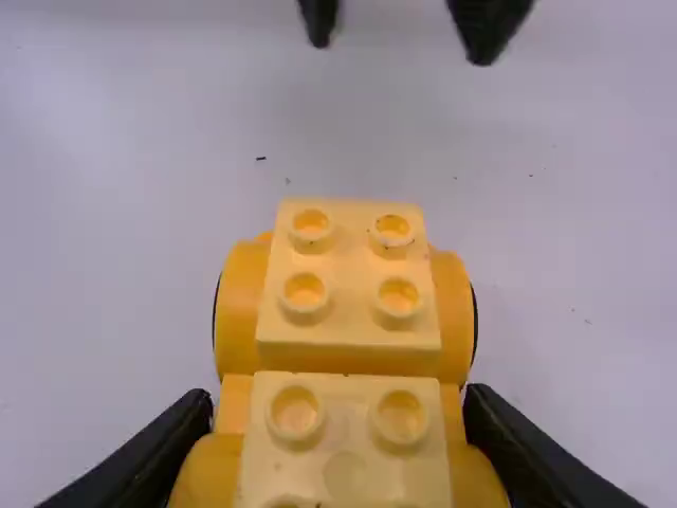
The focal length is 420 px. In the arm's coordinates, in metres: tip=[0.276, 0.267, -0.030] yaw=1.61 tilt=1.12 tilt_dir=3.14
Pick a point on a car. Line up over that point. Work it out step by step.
Car: pixel (350, 328)
Spot straight below the gripper: (342, 411)
Gap right in the picture ≈ -0.001 m
Gap up in the picture ≈ 0.004 m
Picture right, in the arm's axes = (cos(yaw), sin(yaw)) = (cos(1.61), sin(1.61)) = (-0.039, 0.999)
Picture up, in the arm's axes = (-sin(yaw), cos(yaw)) = (-0.999, -0.039)
Move = gap right × picture right + gap up × picture up = -0.001 × (-0.039, 0.999) + 0.004 × (-0.999, -0.039) = (-0.004, -0.001) m
Target = tip + move = (0.276, 0.267) + (-0.004, -0.001) = (0.272, 0.266) m
Distance to move = √((-0.004)² + (-0.001)²) = 0.004 m
Lined up already (within 0.02 m)? 0.004 < 0.02, so yes
